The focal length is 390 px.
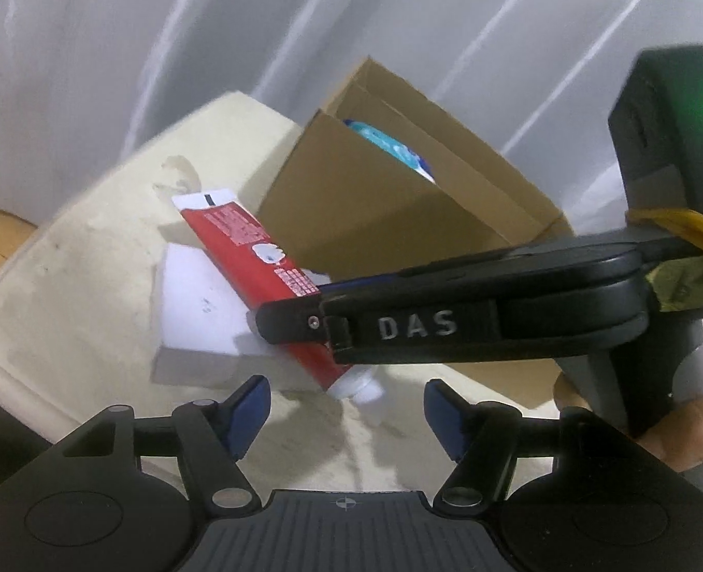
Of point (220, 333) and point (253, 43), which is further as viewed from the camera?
point (253, 43)

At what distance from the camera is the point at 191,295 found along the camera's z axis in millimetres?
173

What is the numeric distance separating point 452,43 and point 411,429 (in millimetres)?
434

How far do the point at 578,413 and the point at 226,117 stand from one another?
38.2 centimetres

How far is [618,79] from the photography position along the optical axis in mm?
419

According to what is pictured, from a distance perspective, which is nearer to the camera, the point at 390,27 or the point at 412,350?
the point at 412,350

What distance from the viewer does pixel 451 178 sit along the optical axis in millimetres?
416

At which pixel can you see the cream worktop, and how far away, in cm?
(61, 274), 18.5 cm

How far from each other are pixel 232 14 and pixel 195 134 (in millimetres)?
223

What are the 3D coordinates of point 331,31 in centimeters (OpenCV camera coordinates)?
(-2.6, -33.7, 43.2)

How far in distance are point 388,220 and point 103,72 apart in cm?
46.8

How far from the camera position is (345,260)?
0.244 meters

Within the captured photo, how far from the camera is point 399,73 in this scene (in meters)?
0.430

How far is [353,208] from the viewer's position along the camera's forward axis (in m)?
0.217

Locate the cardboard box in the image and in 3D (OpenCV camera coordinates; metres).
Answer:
(377, 202), at (0.015, -0.046, 0.212)

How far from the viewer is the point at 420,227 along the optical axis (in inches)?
8.56

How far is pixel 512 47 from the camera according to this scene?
405 millimetres

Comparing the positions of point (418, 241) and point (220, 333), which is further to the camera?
point (418, 241)

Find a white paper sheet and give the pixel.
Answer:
[201, 316]

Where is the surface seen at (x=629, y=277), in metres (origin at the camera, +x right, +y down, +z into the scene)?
(0.058, -0.003, 0.066)
